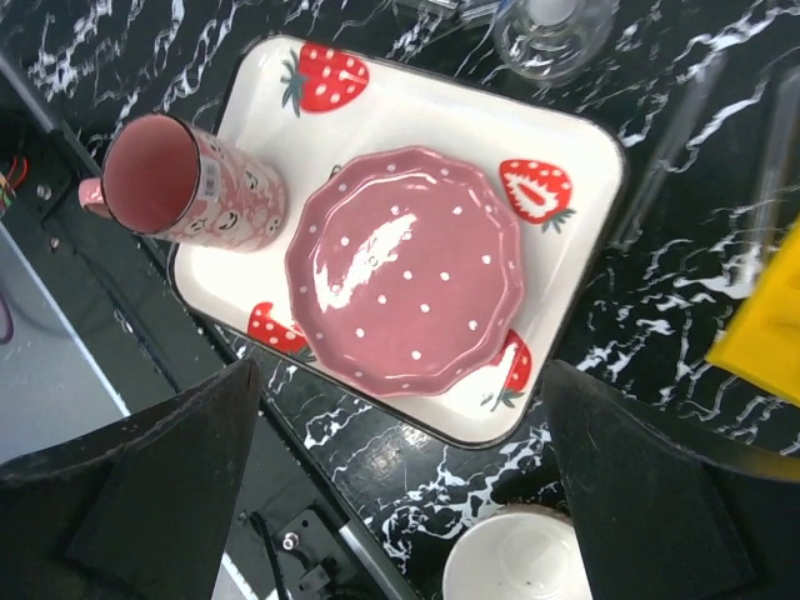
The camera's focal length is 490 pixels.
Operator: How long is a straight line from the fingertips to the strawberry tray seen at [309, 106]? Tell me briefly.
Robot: 35.3 cm away.
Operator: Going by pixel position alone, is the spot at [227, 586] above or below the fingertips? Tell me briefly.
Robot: In the photo, the spot at [227, 586] is below the fingertips.
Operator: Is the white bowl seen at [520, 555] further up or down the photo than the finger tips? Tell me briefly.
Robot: In the photo, the white bowl seen at [520, 555] appears further down.
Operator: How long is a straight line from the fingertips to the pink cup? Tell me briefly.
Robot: 26.5 cm away.
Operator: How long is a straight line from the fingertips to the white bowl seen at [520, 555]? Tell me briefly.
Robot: 28.4 cm away.
